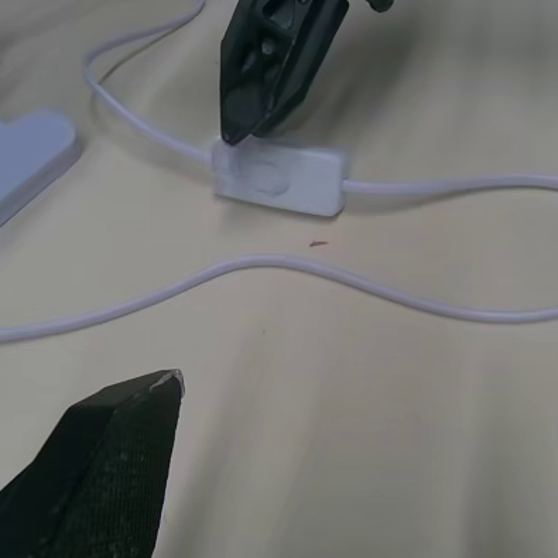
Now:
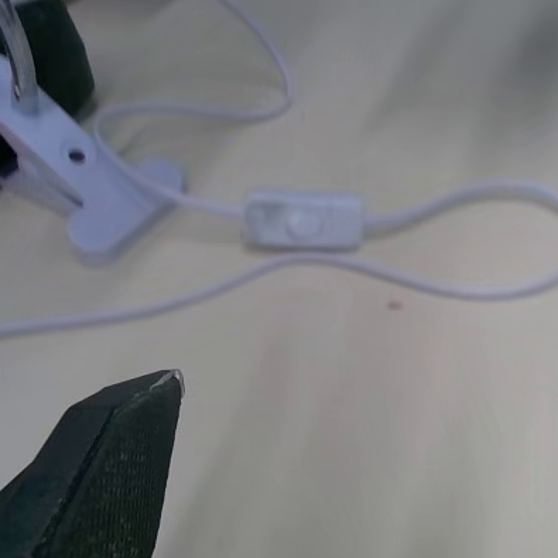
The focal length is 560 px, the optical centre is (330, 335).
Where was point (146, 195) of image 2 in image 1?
[31, 151]
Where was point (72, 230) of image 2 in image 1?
out of view
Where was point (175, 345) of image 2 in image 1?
[58, 310]
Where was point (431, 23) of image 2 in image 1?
out of view
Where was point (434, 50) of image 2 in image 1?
out of view
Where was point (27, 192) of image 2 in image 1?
out of view
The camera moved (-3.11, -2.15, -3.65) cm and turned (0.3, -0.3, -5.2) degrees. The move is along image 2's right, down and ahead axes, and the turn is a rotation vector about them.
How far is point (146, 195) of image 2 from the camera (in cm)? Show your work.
Same point in image 1: (31, 151)
Lens distortion: small
Without the rotation = (31, 151) rotated by (-0.3, 0.3, 5.2) degrees = (53, 129)
Shift in x = 53 - 146 = -93 px
Pixels from centre = 53 - 330 = -277 px
Depth = (focal length * move right - pixels from centre * move ahead) / shift = (560 * (-3.11) - (-277) * (-3.65)) / (-93) = (-1741.6 - 1011.05) / (-93) = -2752.65 / (-93) = 29.6 cm
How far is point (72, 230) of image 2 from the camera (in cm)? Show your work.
Same point in image 1: out of view, so can't triangulate
Depth ~ 26.9 cm
